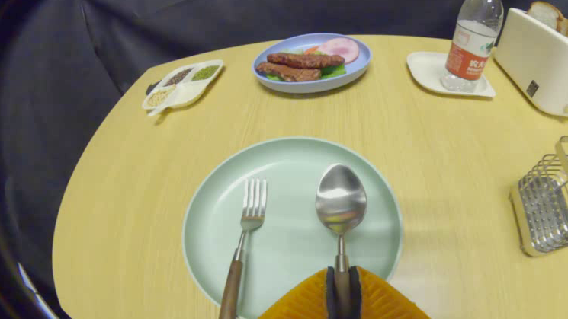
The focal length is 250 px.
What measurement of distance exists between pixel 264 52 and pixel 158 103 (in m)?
0.236

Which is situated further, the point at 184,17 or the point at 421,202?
the point at 184,17

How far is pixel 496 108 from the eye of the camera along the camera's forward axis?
271 mm

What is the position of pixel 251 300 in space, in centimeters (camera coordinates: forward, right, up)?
(18.6, -3.9, -14.2)

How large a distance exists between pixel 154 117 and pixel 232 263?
36.8 centimetres

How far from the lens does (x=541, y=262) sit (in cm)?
12.3

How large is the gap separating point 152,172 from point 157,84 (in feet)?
1.016

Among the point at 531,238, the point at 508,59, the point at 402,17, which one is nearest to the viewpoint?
the point at 531,238

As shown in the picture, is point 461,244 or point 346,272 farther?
point 461,244

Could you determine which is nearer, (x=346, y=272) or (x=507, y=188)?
(x=346, y=272)

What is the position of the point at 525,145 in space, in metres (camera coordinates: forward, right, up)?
(0.216, 0.328, 0.026)

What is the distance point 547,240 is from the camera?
0.112 meters

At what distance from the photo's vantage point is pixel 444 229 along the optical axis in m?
0.193

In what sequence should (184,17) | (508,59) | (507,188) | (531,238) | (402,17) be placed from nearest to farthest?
(531,238) < (507,188) < (508,59) < (402,17) < (184,17)

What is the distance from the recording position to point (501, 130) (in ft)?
0.803

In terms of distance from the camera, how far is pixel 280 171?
274 mm

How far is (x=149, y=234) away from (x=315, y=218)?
210mm

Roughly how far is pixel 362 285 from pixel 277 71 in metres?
0.367

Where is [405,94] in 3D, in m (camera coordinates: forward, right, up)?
(0.333, 0.182, 0.118)

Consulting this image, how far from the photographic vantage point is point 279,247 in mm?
219

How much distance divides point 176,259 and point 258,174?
14.9 centimetres

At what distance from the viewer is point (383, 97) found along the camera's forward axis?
33.8cm

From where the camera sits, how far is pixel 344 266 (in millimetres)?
136
